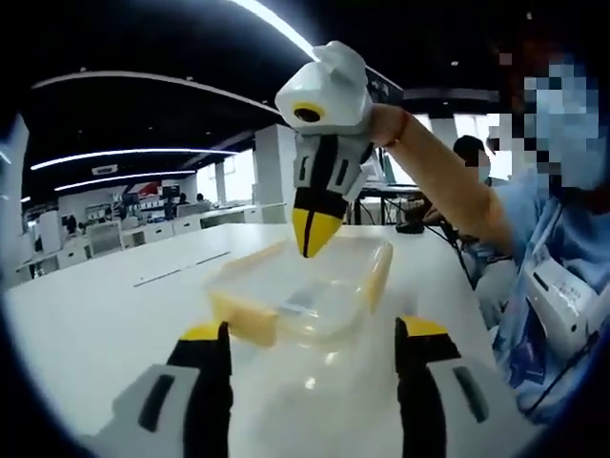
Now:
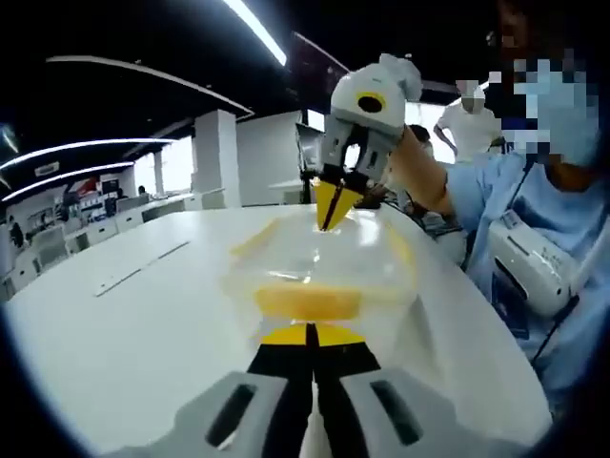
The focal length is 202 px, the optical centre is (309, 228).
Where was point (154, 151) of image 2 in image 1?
[216, 162]
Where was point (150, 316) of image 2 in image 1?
[170, 308]
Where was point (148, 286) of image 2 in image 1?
[179, 285]
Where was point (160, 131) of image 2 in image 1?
[220, 143]
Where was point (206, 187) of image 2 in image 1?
[267, 200]
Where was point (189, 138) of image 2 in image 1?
[250, 151]
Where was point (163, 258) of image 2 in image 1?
[201, 263]
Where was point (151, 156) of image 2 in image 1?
[212, 166]
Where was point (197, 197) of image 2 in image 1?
[258, 210]
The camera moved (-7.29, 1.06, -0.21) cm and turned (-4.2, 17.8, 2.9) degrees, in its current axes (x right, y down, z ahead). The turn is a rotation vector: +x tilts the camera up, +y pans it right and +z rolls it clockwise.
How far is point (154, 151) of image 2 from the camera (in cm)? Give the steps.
Match in image 1: (216, 162)
Lens distortion: too large to triangulate
Depth by eye ~ 450.4 cm
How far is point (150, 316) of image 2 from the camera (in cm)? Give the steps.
Match in image 1: (170, 308)
Lens distortion: too large to triangulate
Depth by eye ~ 17.2 cm
